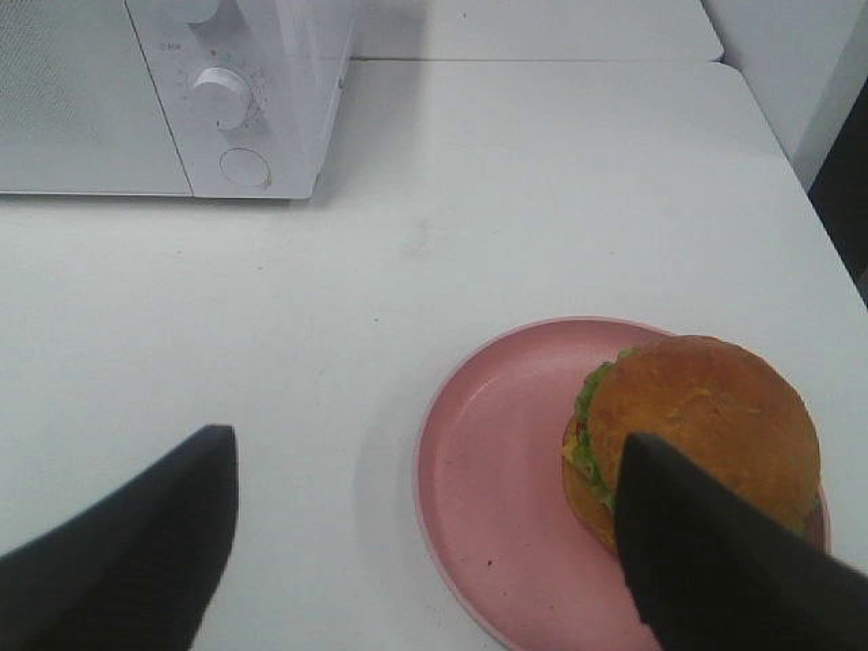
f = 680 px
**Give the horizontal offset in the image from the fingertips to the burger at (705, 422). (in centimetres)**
Approximately 11.4 cm to the right.

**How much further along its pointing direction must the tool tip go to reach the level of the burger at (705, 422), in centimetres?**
It's 14.0 cm.

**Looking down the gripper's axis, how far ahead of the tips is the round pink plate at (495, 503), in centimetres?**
19.8 cm more.

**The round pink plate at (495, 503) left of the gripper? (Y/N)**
N

